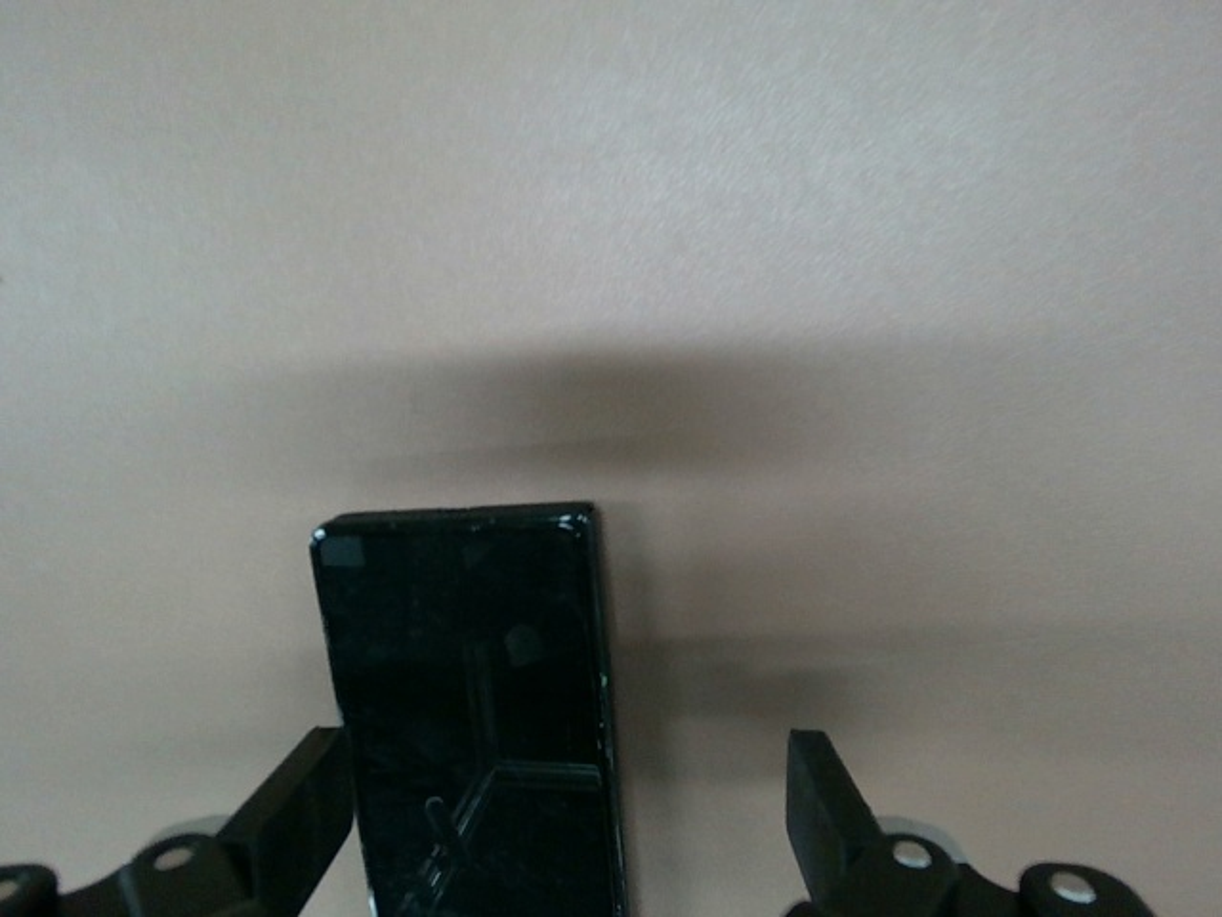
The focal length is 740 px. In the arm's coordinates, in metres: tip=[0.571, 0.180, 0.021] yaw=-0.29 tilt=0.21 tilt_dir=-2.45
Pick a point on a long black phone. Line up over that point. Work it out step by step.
Long black phone: at (476, 717)
Where the gripper would land: (582, 704)
Gap right in the image ≈ -0.027 m
Gap up in the image ≈ -0.005 m
Image right, in the arm's axes = (cos(yaw), sin(yaw)) = (cos(-0.29), sin(-0.29)) = (0.958, -0.286)
Image up, in the arm's axes = (-sin(yaw), cos(yaw)) = (0.286, 0.958)
Move = gap right × image right + gap up × image up = -0.027 × (0.958, -0.286) + (-0.005) × (0.286, 0.958) = (-0.027, 0.003) m
Target = tip + move = (0.571, 0.180) + (-0.027, 0.003) = (0.544, 0.183) m
Length of the move = √((-0.027)² + 0.003²) = 0.027 m
Lined up before moving (within 0.02 m)? 0.027 ≥ 0.02, so no
